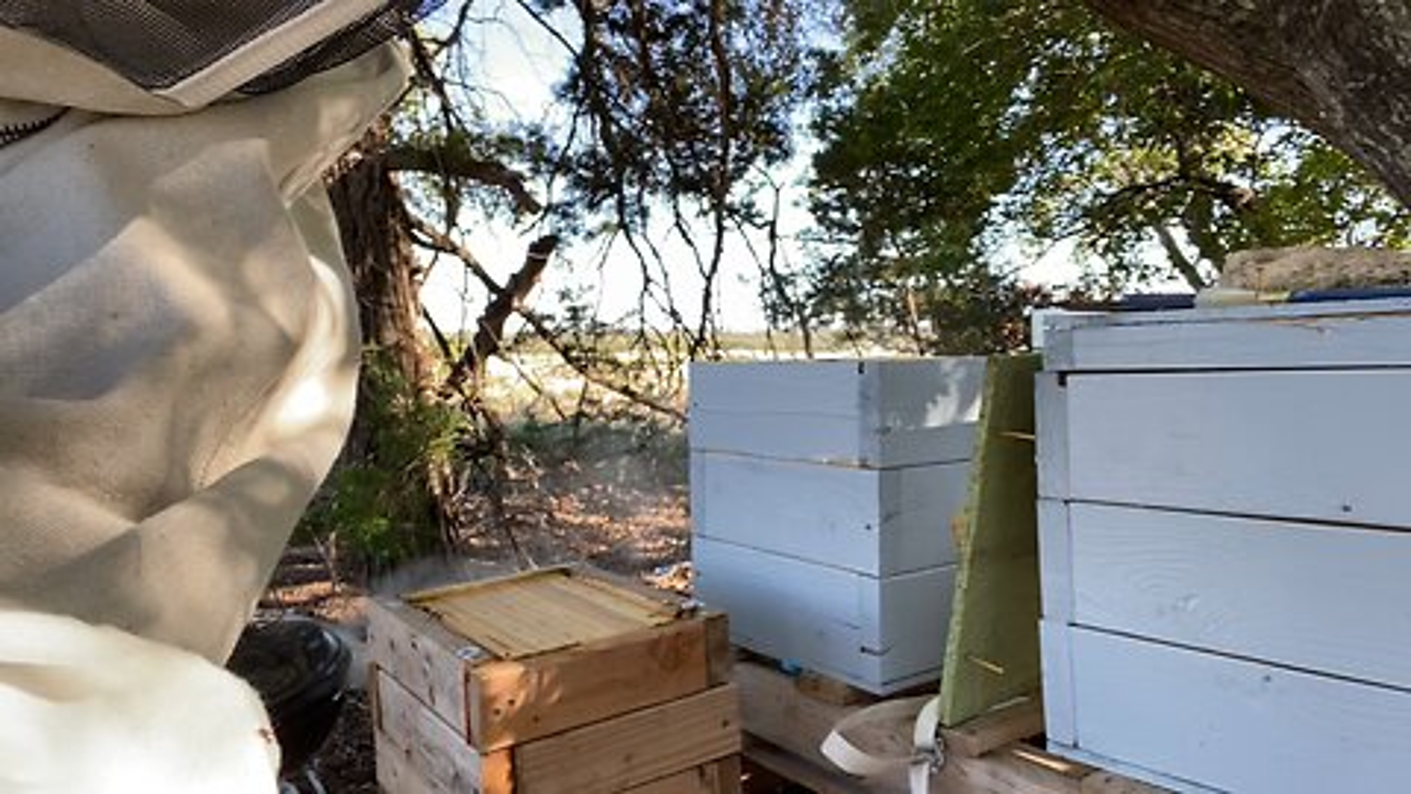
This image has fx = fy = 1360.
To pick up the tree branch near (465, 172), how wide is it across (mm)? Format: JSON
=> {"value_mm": 75}
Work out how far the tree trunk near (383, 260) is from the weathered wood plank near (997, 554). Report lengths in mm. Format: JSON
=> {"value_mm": 2545}
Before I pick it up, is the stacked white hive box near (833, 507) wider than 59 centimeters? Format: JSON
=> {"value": false}
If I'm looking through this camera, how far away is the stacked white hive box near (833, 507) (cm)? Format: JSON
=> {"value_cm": 216.8}
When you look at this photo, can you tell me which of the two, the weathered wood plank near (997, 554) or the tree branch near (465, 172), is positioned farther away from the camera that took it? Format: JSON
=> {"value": "tree branch"}
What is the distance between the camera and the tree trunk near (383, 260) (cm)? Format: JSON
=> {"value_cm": 403.4}
